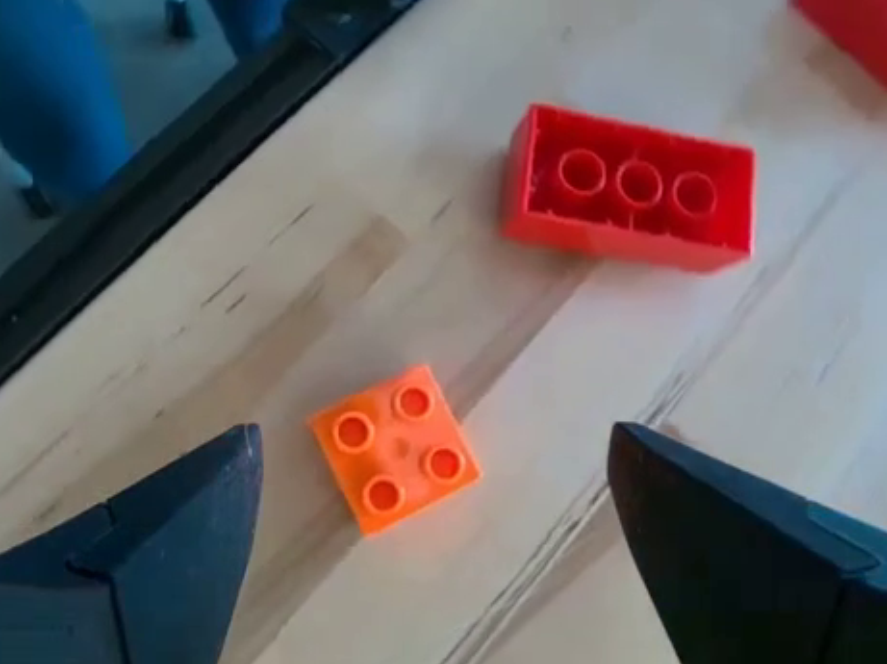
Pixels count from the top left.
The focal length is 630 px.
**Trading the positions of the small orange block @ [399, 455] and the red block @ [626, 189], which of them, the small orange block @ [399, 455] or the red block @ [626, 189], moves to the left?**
the red block

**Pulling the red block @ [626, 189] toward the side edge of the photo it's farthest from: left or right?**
left

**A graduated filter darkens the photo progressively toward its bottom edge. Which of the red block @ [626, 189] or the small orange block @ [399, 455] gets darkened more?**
the small orange block

